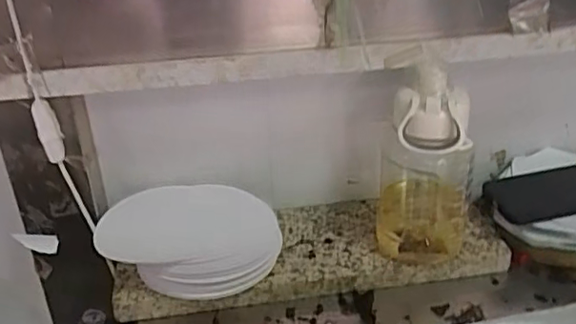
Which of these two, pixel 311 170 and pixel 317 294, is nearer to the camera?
pixel 317 294

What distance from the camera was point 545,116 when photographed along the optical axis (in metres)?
0.696

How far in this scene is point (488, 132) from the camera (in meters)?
0.666

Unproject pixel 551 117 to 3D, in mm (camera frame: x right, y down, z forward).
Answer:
(313, -53, 699)

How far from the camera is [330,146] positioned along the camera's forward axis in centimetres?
70.2

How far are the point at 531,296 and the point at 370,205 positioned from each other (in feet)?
0.644

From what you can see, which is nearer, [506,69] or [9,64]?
[9,64]

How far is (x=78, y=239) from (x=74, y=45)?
199 millimetres

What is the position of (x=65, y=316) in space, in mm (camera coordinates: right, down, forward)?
(-247, 172, 653)

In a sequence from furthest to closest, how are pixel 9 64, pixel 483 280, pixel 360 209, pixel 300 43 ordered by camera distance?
pixel 360 209, pixel 483 280, pixel 300 43, pixel 9 64

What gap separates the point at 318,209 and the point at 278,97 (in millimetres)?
157

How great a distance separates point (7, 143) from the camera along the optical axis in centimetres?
54.7

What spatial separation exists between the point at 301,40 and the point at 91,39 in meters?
0.193

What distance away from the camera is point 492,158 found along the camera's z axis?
2.324 feet

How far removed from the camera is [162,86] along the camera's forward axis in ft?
1.699

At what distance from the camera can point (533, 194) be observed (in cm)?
64.1

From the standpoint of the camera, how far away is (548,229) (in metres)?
0.612

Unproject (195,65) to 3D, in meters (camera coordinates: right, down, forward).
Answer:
(-0.084, -0.088, 0.535)

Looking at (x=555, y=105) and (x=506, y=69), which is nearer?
(x=506, y=69)

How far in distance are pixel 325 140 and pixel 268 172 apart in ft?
0.296

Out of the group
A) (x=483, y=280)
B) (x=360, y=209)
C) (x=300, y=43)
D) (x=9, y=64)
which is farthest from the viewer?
(x=360, y=209)

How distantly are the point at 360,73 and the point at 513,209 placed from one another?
221 mm

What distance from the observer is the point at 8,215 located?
1.948 feet
